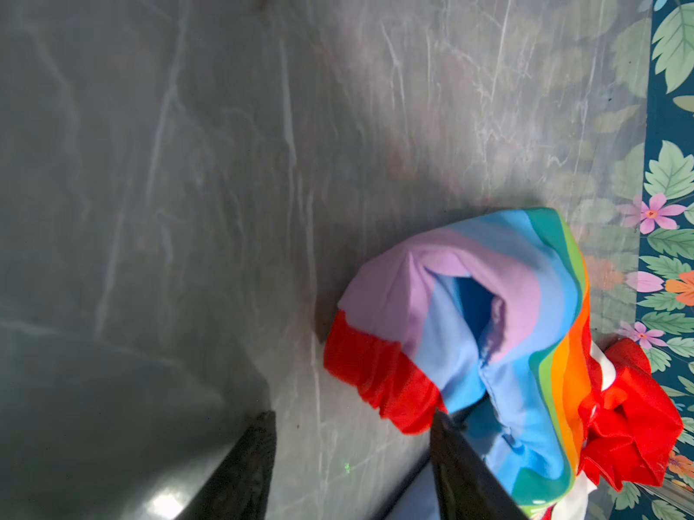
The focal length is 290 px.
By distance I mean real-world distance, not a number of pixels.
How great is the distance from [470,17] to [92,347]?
178mm

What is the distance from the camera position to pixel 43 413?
6.8 cm

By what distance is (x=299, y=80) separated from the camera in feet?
0.295

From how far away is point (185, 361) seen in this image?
8.3 centimetres

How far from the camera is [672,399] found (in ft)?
1.803

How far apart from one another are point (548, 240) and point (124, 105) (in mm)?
179

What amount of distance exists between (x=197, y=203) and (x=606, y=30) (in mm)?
324

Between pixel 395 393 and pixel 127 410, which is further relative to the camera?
pixel 395 393

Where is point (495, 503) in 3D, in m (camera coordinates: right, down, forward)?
(0.031, 0.048, 0.059)

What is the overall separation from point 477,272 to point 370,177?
0.051 metres

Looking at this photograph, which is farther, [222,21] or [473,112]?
[473,112]

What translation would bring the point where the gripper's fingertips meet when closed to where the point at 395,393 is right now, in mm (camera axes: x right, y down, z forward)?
(13, -6, 8)

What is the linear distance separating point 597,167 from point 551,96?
0.388 feet

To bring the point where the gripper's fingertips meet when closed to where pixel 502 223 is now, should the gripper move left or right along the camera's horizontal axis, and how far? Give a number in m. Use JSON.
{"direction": "right", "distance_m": 0.069}

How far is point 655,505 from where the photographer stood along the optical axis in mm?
668

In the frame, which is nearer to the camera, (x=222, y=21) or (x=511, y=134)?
(x=222, y=21)

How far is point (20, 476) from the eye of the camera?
0.221 ft

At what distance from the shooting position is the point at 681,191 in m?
0.365

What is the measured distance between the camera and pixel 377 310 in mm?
95

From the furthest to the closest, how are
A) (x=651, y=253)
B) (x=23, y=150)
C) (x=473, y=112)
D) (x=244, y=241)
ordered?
(x=651, y=253), (x=473, y=112), (x=244, y=241), (x=23, y=150)

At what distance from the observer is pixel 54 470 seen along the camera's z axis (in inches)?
2.78

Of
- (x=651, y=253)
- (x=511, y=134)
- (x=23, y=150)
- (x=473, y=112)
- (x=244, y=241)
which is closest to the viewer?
(x=23, y=150)

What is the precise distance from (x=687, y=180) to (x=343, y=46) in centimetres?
51.1

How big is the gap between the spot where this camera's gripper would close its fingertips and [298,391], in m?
0.025

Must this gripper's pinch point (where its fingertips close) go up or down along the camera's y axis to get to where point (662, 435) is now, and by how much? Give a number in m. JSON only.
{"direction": "down", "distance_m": 0.162}

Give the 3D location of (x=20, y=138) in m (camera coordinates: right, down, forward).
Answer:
(-0.064, -0.023, 0.061)

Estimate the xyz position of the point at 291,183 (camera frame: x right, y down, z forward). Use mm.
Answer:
(-17, -23, 93)
